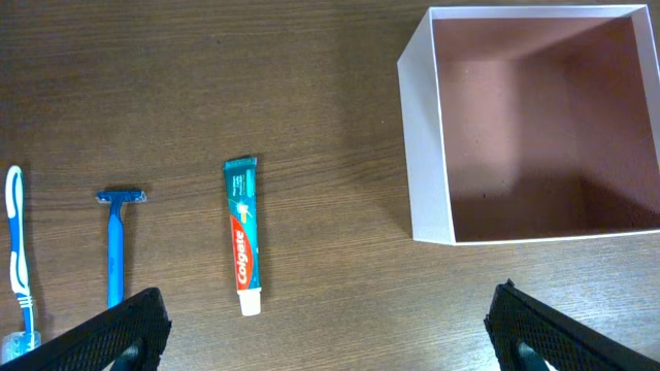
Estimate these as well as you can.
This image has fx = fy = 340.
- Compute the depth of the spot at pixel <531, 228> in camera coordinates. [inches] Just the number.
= 13.6
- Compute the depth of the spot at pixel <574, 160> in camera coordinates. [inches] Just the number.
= 14.1
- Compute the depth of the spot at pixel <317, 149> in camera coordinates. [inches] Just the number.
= 13.3
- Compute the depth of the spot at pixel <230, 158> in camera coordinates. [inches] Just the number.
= 13.0
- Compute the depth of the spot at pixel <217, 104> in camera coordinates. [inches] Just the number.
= 13.3
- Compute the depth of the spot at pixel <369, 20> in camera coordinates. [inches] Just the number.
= 14.2
